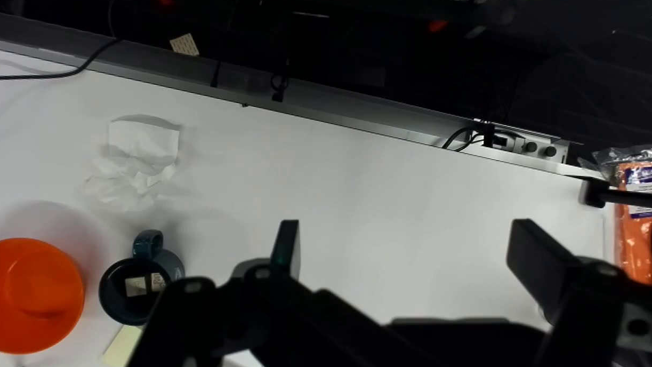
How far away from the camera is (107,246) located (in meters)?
0.668

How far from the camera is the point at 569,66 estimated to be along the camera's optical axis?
1.551 metres

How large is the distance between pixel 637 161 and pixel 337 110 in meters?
0.629

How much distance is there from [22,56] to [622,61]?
1.946 m

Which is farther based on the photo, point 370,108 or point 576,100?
point 576,100

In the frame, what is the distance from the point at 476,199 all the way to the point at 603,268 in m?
0.647

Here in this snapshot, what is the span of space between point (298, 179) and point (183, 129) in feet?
0.701

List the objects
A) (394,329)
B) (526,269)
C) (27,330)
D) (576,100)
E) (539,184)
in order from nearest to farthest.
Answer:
(394,329), (526,269), (27,330), (539,184), (576,100)

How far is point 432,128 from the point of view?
38.44 inches

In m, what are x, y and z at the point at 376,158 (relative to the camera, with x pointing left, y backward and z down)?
(-0.092, -0.707, -0.046)

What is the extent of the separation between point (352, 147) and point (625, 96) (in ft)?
4.889

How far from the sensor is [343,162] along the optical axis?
0.701 metres

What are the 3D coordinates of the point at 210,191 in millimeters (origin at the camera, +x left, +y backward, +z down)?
(199, -680, 14)

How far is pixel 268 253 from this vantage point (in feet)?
2.273

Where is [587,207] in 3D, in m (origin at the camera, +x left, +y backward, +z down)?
(-0.507, -0.752, 0.047)

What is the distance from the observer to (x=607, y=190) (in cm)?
74.2

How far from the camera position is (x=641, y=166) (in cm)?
74.1

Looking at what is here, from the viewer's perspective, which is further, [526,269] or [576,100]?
[576,100]

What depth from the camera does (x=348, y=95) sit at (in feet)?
3.181

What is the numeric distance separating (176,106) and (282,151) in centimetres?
19.4

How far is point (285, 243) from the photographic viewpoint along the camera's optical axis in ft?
0.445

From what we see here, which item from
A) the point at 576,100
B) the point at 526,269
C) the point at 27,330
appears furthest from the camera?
the point at 576,100

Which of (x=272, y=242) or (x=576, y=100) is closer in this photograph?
(x=272, y=242)
